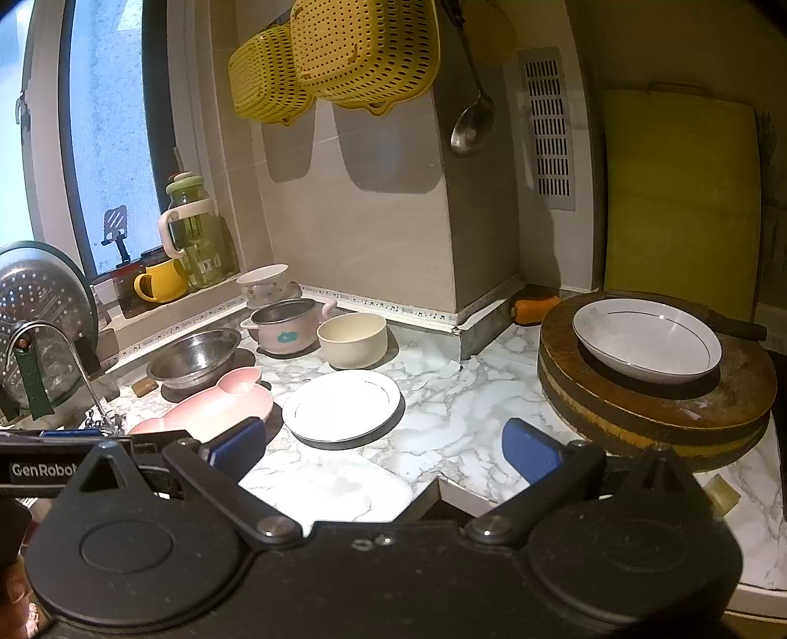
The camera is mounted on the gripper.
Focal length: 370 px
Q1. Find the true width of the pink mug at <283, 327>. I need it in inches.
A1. 5.9 in wide.

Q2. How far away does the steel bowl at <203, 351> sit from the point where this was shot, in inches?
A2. I'd estimate 25.3 in.

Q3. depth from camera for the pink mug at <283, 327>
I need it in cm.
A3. Roughly 60.2 cm.

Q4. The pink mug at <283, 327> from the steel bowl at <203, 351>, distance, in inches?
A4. They're about 7.3 in apart.

